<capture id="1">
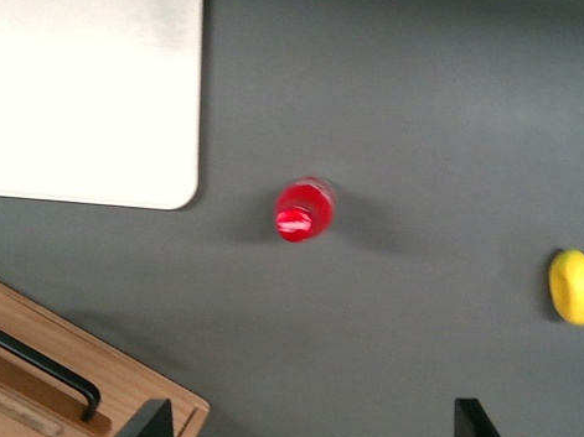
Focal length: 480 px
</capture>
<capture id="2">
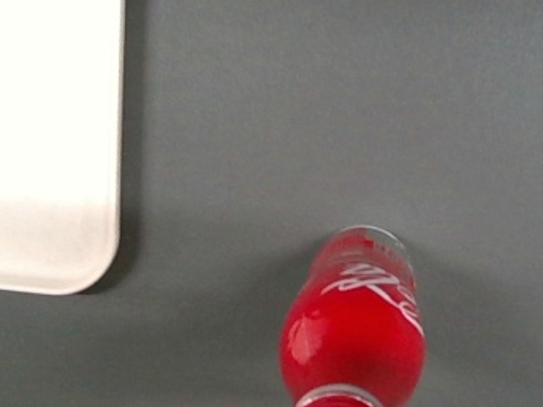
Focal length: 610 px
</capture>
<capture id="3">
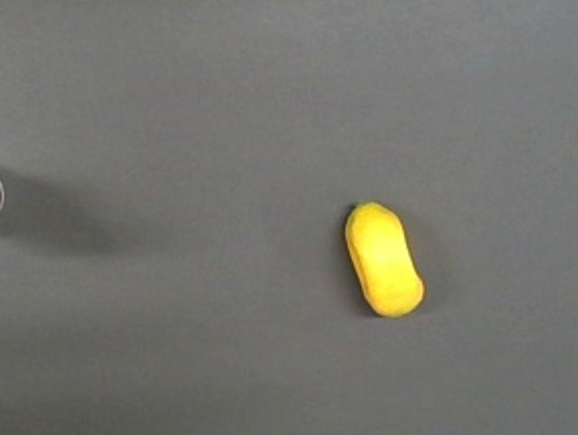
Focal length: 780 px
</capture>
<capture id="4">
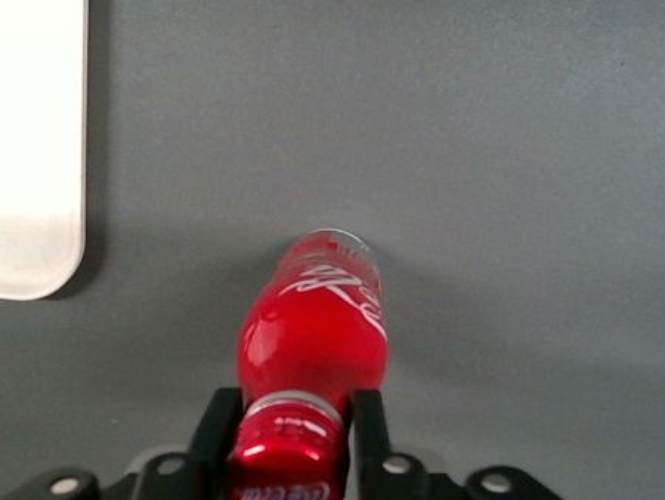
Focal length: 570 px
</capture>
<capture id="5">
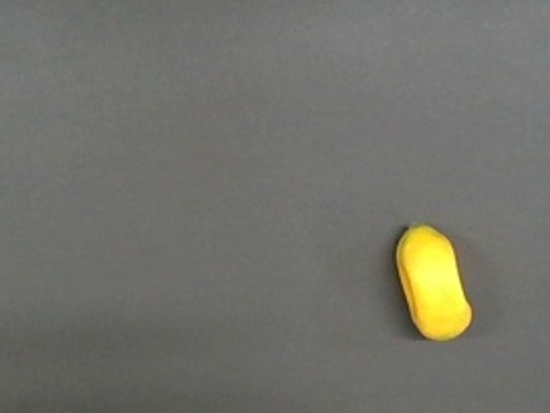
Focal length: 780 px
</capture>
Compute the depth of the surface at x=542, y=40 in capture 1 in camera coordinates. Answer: Roughly 0.495 meters from the viewpoint.
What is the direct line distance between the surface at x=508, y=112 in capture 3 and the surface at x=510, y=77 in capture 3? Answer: Straight line: 0.025 meters.
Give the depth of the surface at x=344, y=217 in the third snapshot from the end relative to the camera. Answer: Looks like 0.596 meters.
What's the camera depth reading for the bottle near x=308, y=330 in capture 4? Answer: It's roughly 0.170 meters from the lens.
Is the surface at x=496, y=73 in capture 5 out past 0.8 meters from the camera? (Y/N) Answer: N
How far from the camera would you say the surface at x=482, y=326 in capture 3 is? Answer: Close to 0.617 meters.
